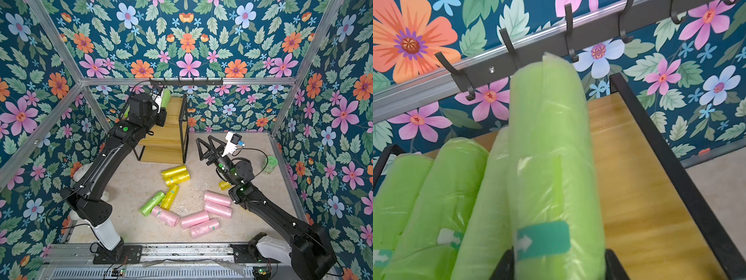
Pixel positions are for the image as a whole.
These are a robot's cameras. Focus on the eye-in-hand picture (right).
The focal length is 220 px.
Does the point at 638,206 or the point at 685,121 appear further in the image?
the point at 685,121

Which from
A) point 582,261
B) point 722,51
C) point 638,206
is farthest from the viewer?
point 722,51

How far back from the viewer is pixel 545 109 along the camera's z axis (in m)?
0.101

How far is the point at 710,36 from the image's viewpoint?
0.388 metres

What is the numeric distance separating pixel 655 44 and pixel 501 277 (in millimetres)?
406

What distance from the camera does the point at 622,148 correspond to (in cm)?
21.5

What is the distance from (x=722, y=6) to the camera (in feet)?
1.165

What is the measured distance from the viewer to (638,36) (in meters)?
0.361

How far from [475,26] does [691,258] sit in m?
0.330

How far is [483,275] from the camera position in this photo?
107 millimetres

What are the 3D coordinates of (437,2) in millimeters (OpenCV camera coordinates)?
(-150, -159, 271)

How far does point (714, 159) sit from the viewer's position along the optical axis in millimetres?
569

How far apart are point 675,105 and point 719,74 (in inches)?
3.93

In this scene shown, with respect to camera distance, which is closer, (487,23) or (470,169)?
(470,169)

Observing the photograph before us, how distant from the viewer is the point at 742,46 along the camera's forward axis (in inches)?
16.42

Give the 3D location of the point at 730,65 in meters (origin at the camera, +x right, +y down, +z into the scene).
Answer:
(0.346, -0.141, 0.440)

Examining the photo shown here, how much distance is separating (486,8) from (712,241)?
324mm
